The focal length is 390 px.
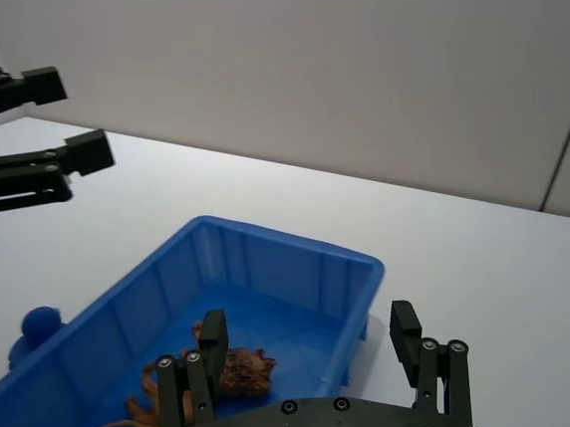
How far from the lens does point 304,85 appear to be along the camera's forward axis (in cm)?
53.7

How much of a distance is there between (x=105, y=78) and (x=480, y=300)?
67.1 cm

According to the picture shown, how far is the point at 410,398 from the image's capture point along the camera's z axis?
0.936 feet

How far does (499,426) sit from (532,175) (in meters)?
0.318

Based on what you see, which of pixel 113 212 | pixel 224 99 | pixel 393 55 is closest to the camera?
pixel 393 55

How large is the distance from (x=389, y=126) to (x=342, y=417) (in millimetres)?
466

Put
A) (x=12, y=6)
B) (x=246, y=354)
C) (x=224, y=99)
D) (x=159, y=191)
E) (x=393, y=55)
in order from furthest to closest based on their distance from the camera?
(x=12, y=6) > (x=224, y=99) > (x=159, y=191) > (x=393, y=55) > (x=246, y=354)

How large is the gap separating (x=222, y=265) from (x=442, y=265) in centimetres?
22.6

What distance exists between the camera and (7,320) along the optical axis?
0.373 m

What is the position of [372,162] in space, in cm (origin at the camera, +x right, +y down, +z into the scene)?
(12.4, -7.2, 55.2)

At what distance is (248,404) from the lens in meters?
0.285

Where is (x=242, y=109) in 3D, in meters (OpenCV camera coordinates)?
(-0.064, -0.158, 0.599)

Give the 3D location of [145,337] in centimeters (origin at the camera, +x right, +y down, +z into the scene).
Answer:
(-11.3, 10.1, 32.1)

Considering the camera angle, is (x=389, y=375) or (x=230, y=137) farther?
(x=230, y=137)

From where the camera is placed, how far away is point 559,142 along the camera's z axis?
43.4 centimetres

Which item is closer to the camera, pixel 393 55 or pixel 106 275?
pixel 106 275

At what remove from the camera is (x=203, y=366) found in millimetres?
136

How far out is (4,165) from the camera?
0.179 meters

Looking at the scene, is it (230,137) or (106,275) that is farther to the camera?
(230,137)

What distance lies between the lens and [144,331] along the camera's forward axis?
318mm

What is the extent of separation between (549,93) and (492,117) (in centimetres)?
6.0

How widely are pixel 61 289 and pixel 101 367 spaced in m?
0.155

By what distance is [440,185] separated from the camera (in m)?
0.524
